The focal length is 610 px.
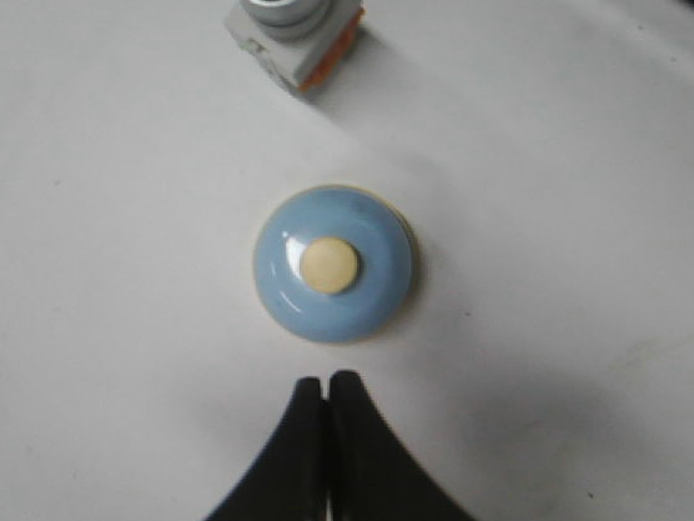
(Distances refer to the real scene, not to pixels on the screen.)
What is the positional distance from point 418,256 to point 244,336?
77mm

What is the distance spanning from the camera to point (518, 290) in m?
0.245

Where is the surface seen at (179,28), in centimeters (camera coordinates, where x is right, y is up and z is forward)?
(-6.7, 9.3, 24.4)

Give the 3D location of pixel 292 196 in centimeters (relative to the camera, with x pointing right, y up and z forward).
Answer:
(-2.2, 2.6, 24.5)

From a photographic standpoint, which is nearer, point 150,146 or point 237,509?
point 237,509

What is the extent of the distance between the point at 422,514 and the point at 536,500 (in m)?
0.199

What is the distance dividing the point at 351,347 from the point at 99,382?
0.103 meters

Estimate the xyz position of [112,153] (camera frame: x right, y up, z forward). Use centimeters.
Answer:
(-9.4, 4.3, 24.5)

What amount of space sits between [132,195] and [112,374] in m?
0.072

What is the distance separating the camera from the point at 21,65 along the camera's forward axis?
24.4 centimetres

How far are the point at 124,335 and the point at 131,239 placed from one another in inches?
1.53

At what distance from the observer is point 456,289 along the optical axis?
0.245m

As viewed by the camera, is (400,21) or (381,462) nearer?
(381,462)

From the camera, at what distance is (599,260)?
0.245 m

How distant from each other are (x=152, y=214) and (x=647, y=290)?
0.197 meters

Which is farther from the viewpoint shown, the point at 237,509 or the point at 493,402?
the point at 493,402

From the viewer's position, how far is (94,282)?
24.6 centimetres

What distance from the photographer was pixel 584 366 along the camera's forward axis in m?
0.246

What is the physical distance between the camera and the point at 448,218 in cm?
24.5

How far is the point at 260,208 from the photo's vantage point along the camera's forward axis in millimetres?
245

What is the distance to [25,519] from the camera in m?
0.248
